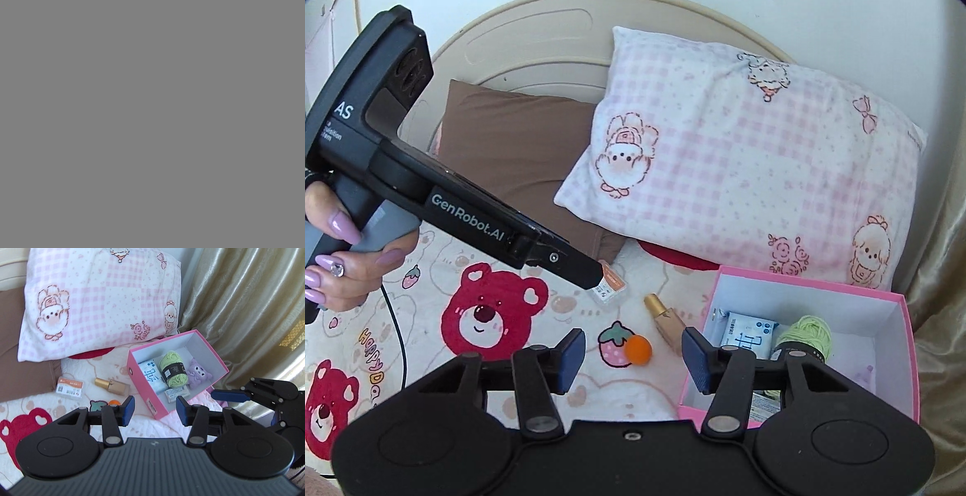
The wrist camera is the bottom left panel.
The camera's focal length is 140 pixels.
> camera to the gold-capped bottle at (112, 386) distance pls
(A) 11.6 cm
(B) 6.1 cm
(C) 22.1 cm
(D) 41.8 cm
D
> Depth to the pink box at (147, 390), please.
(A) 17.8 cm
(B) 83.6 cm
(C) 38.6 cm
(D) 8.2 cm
C
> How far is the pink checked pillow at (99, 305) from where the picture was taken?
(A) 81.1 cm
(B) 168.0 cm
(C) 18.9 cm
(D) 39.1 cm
D
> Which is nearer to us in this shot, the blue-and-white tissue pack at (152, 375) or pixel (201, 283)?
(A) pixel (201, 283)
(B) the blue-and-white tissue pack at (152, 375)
B
